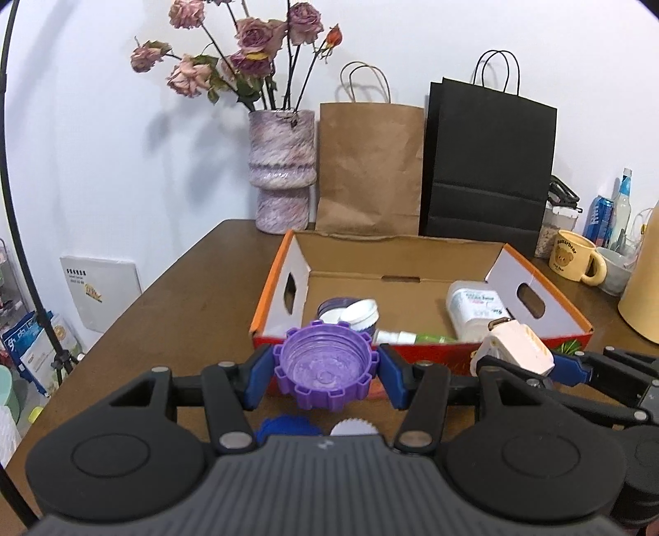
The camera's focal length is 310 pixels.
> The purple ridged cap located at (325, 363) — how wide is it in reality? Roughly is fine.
5 cm
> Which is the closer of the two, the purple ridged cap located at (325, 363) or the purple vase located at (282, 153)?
The purple ridged cap
